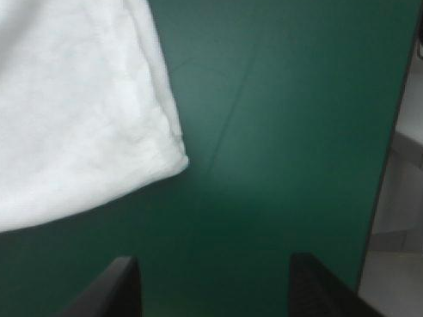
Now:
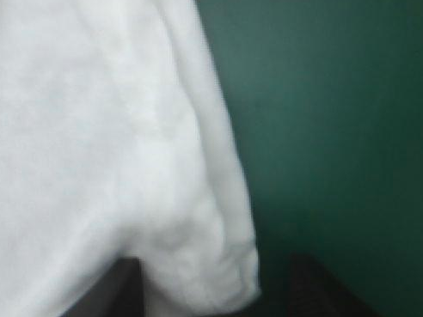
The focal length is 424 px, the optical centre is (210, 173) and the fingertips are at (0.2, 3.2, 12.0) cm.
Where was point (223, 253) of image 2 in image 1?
[169, 134]
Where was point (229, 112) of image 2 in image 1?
[166, 65]
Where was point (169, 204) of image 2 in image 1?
[136, 109]
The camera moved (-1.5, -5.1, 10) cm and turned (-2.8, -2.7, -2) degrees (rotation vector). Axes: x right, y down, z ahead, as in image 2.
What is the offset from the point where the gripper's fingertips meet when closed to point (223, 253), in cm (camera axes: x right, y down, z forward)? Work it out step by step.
Same point in image 1: (169, 134)
Lens distortion: small
With the camera's turn undone = (169, 134) rotated by (2.8, 2.7, 2) degrees = (191, 112)
Shift in y = 112 - 253 = -141 px
Pixels from centre = 112 - 173 = -61 px
Depth = (focal length * move down - pixels from centre * move ahead) / shift = (424 * (-5.1) - (-61) * 10) / (-141) = (-2162.4 - (-610)) / (-141) = -1552.4 / (-141) = 11.0 cm
Right of the camera = (x - centre x) * depth / focal length = (223 - 210) * 11.0 / 424 = 0.3 cm
Down from the camera = (y - centre y) * depth / focal length = (253 - 173) * 11.0 / 424 = 2.1 cm
From the fingertips = (right, down, depth) - fingertips = (0.3, 2.1, 11.0) - (0.2, 3.2, 12.0) = (0.1, -1.1, -1.0) cm
Between the fingers? maybe
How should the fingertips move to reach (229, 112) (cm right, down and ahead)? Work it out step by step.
Same point in image 1: (166, 65)
Lens distortion: small
With the camera's turn undone = (166, 65) rotated by (2.8, 2.7, 2) degrees = (190, 42)
Shift in y = 42 - 112 = -70 px
Pixels from centre = 42 - 173 = -131 px
Depth = (focal length * move down - pixels from centre * move ahead) / shift = (424 * (-5.1) - (-131) * 10) / (-70) = (-2162.4 - (-1310)) / (-70) = -852.4 / (-70) = 12.2 cm
Right of the camera = (x - centre x) * depth / focal length = (229 - 210) * 12.2 / 424 = 0.5 cm
Down from the camera = (y - centre y) * depth / focal length = (112 - 173) * 12.2 / 424 = -1.8 cm
From the fingertips = (right, down, depth) - fingertips = (0.5, -1.8, 12.2) - (0.2, 3.2, 12.0) = (0.3, -5.0, 0.2) cm
Between the fingers? no
